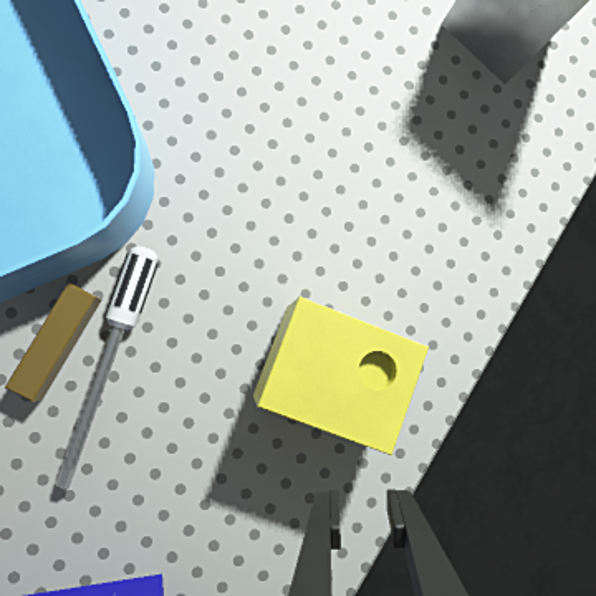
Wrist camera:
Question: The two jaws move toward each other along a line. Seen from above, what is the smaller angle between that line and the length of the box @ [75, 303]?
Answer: Around 61 deg

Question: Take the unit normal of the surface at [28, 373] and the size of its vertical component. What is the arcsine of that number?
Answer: Around 90 deg

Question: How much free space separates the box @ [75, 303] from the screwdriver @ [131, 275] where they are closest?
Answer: Around 0.5 centimetres

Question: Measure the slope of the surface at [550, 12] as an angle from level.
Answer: Around 90 deg

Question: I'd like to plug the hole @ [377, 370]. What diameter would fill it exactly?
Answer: Around 1.8 centimetres

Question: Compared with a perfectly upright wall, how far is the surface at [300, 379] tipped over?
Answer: Around 90 deg

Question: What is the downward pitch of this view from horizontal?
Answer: Around 82 deg

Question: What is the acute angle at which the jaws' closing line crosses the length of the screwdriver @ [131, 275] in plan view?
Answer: Around 72 deg

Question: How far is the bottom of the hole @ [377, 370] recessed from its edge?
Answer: Around 0.8 centimetres

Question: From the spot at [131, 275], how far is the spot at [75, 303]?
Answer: Around 3.0 centimetres

